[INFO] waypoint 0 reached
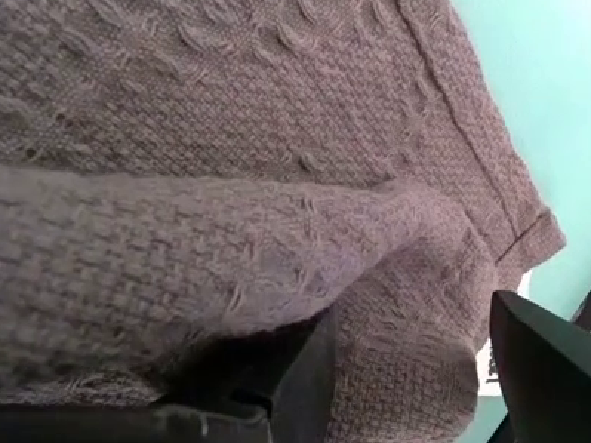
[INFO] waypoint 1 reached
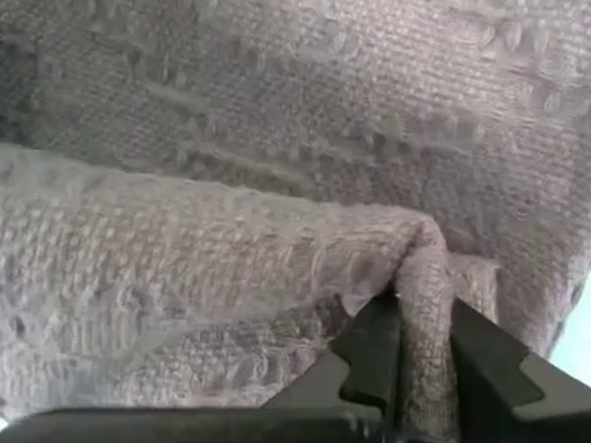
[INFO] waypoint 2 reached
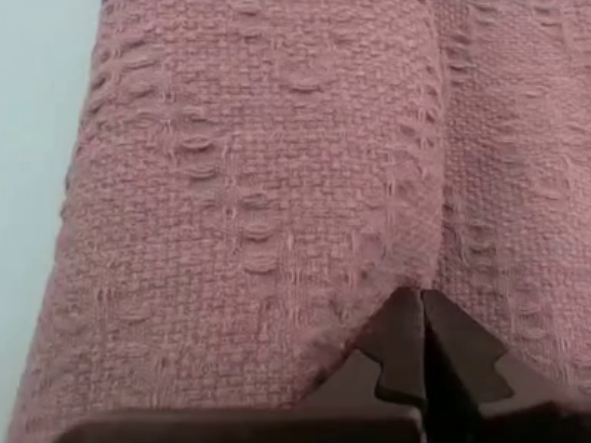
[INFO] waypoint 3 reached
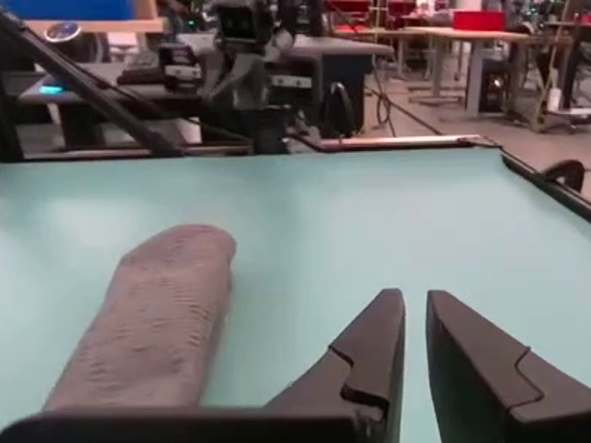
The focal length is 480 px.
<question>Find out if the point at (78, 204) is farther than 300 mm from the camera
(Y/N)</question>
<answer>Y</answer>
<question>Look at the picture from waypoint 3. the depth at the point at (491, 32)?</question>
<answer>~3254 mm</answer>
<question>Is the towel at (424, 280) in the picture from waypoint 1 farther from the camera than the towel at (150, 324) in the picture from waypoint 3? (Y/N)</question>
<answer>N</answer>
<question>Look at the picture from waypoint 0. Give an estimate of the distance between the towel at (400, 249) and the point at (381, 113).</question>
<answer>~31 mm</answer>
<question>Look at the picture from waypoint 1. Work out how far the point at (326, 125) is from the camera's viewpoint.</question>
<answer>~121 mm</answer>
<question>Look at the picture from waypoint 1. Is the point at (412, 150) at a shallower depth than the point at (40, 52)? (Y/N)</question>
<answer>Y</answer>
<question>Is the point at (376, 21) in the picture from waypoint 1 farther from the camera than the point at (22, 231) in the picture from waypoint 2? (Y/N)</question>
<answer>N</answer>
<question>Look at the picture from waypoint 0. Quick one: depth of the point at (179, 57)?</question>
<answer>~83 mm</answer>
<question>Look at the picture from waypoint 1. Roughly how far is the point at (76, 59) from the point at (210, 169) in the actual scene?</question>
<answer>~46 mm</answer>
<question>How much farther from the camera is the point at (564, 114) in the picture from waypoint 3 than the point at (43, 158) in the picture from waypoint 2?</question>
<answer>3456 mm</answer>
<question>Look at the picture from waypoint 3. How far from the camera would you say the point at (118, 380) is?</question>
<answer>~267 mm</answer>
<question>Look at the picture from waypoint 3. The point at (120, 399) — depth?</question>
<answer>~256 mm</answer>
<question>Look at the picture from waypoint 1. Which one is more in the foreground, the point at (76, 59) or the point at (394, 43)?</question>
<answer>the point at (394, 43)</answer>
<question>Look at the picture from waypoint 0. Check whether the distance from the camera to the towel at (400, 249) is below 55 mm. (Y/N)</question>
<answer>N</answer>
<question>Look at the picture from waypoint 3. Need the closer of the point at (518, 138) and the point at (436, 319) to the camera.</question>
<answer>the point at (436, 319)</answer>
